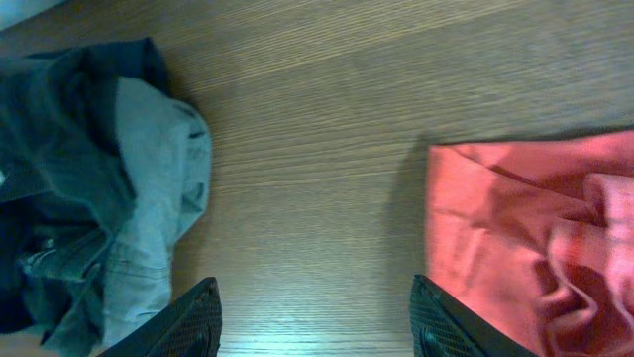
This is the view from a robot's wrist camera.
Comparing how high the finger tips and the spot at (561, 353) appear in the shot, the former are higher.
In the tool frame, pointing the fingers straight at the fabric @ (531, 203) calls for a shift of 15.4 centimetres right and 4.5 centimetres down.
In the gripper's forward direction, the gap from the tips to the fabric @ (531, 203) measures 12.8 centimetres.
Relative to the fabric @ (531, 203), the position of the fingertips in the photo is lower.
